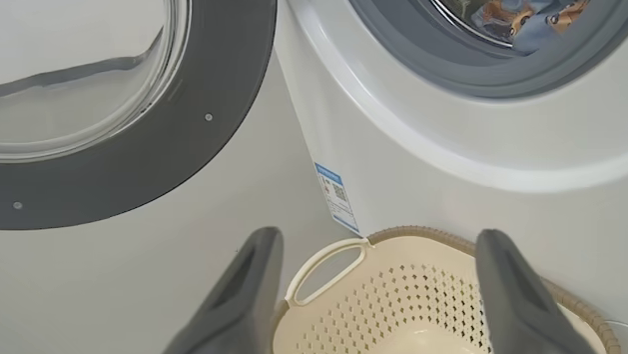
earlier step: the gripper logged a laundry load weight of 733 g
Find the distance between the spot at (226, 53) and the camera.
Around 52.7 centimetres

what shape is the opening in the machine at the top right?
it's round.

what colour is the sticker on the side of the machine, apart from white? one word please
blue

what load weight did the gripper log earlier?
733 g

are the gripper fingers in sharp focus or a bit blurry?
a bit blurry

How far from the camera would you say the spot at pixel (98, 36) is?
Around 47.2 centimetres

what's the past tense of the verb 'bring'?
brought

